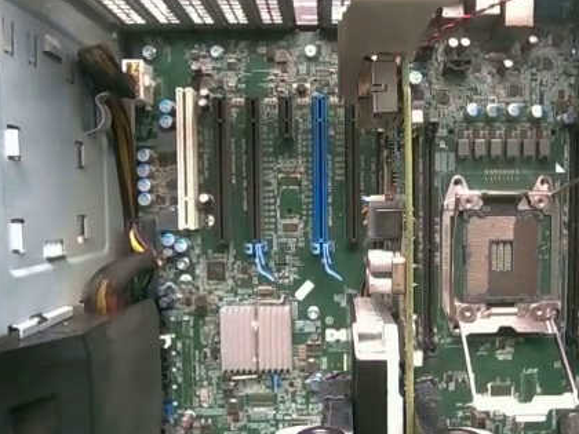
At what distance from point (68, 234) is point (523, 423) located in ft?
0.976

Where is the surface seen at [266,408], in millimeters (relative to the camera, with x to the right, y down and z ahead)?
(-14, 124, 350)

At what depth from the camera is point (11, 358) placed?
0.216 m

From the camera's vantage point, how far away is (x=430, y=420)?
0.119m

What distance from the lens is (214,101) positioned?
0.341 meters

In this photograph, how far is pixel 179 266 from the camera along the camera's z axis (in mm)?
350

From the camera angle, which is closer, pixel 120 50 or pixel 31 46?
pixel 31 46

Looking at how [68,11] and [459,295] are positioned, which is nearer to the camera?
[68,11]

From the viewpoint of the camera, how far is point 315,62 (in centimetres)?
34.3

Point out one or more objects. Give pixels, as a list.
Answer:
- silver bracket (383, 7)

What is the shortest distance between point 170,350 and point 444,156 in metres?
0.215

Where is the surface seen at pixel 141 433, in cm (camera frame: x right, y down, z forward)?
(-8.0, 11.7, 29.8)

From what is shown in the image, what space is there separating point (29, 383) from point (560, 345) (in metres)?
0.280

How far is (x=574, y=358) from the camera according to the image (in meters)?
0.335

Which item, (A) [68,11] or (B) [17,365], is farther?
(A) [68,11]

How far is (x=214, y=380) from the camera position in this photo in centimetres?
35.2

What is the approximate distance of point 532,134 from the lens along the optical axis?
333mm

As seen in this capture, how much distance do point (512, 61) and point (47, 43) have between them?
25.5cm
